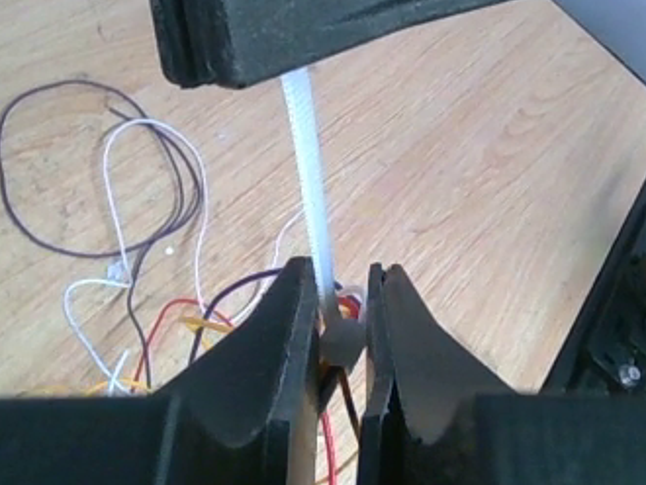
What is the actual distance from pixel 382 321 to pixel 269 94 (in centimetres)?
44.3

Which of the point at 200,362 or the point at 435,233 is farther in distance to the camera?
the point at 435,233

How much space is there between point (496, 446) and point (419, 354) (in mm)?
58

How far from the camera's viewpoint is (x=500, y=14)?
697 mm

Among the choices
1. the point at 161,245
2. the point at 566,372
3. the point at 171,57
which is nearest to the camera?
the point at 171,57

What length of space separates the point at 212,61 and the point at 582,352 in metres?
0.510

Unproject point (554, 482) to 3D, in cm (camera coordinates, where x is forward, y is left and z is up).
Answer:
(3.3, -1.0, -1.0)

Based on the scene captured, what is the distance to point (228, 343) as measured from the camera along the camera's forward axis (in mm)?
100

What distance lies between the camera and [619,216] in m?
0.637

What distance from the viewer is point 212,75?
0.088 m

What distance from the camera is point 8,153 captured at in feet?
1.417

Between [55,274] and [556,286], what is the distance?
353mm

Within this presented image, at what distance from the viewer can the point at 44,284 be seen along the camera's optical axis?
1.340ft

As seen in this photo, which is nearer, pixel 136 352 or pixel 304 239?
pixel 136 352

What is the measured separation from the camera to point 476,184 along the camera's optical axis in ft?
1.904

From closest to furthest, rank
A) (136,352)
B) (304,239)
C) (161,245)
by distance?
1. (136,352)
2. (161,245)
3. (304,239)

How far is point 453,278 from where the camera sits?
20.85 inches

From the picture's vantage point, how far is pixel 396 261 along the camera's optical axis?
51.5cm

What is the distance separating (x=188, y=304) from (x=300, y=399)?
353 millimetres

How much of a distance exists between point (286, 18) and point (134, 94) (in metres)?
0.417

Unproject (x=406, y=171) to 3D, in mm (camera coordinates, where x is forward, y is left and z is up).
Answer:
(556, -61, 52)

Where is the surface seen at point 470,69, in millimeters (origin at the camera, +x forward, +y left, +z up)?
(641, -126, 148)

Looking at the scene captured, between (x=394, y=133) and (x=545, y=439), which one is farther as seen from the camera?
(x=394, y=133)
